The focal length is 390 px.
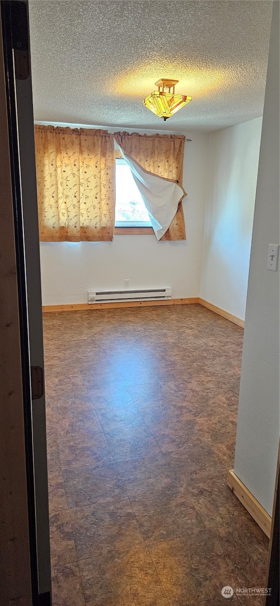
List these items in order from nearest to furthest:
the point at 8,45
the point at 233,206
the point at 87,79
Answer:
the point at 8,45 → the point at 87,79 → the point at 233,206

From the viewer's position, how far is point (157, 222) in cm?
523

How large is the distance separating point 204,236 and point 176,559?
4.49m

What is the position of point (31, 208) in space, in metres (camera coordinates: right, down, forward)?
(-0.28, -0.24, 1.00)

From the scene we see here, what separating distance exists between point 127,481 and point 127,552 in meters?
0.44

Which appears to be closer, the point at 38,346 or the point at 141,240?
the point at 38,346

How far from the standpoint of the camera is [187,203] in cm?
541

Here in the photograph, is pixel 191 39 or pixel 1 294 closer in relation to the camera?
pixel 1 294

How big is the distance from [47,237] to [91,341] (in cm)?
155

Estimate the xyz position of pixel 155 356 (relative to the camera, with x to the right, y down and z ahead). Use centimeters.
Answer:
(15, 52, 380)

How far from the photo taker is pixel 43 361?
1.08 m

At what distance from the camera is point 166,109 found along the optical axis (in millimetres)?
3004

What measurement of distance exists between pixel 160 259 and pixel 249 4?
3.78 metres

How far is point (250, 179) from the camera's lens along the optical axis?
4340 millimetres

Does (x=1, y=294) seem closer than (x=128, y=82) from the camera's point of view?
Yes

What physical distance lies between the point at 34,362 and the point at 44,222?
4055 mm

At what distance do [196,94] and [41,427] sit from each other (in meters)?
3.08

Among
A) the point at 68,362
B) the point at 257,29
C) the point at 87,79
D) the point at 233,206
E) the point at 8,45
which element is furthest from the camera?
the point at 233,206

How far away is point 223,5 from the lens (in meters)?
1.77

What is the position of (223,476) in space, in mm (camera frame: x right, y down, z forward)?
(456, 948, 2137)

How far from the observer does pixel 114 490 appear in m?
2.01

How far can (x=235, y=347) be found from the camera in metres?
4.07

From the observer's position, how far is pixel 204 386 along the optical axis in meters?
3.18
